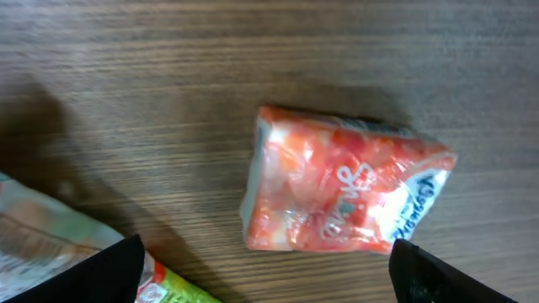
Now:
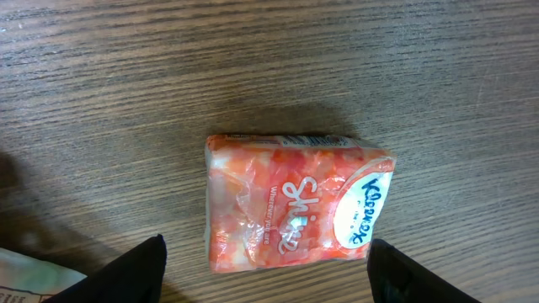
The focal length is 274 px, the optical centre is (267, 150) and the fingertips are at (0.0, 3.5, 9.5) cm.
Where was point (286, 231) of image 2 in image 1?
[332, 217]
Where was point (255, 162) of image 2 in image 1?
[314, 140]
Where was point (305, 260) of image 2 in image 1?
[343, 248]
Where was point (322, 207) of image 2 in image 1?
[372, 197]
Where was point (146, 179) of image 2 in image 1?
[189, 144]
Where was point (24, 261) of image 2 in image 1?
[61, 209]
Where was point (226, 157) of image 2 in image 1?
[286, 131]
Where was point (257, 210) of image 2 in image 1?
[306, 190]
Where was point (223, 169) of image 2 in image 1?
[280, 143]
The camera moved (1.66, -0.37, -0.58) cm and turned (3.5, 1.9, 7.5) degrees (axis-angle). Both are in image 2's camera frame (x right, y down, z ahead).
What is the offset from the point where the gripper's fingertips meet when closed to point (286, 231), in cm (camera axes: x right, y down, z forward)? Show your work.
Same point in image 1: (332, 217)
Lens distortion: small
Without the rotation = (332, 217) rotated by (-3.5, -1.9, -7.5) degrees = (333, 226)
Parallax in x = 333 − 286 = 47 px
Pixels from centre = 333 − 267 = 66 px
Depth = (focal length × move right − pixels from centre × move ahead) ÷ parallax = (274 × 1.66 − 66 × (-0.58)) ÷ 47 = (454.84 − (-38.28)) ÷ 47 = 493.12 ÷ 47 = 10.5 cm
Right of the camera = (x − centre x) × depth ÷ focal length = (286 − 267) × 10.5 ÷ 274 = 0.7 cm
Down from the camera = (y − centre y) × depth ÷ focal length = (231 − 150) × 10.5 ÷ 274 = 3.1 cm
Offset = (right, down, depth) − fingertips = (0.7, 3.1, 10.5) − (0.0, 3.5, 9.5) = (0.7, -0.4, 1.0) cm
Between the fingers? maybe
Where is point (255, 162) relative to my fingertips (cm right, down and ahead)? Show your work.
Same point in image 1: (314, 140)
Lens distortion: small
Without the rotation = (314, 140) rotated by (-3.5, -1.9, -7.5) degrees = (304, 151)
Parallax in x = 304 − 255 = 49 px
Pixels from centre = 304 − 267 = 37 px
Depth = (focal length × move right − pixels from centre × move ahead) ÷ parallax = (274 × 1.66 − 37 × (-0.58)) ÷ 49 = (454.84 − (-21.46)) ÷ 49 = 476.3 ÷ 49 = 9.7 cm
Right of the camera = (x − centre x) × depth ÷ focal length = (255 − 267) × 9.7 ÷ 274 = -0.4 cm
Down from the camera = (y − centre y) × depth ÷ focal length = (162 − 150) × 9.7 ÷ 274 = 0.4 cm
Offset = (right, down, depth) − fingertips = (-0.4, 0.4, 9.7) − (0.0, 3.5, 9.5) = (-0.4, -3.1, 0.2) cm
Between the fingers? no
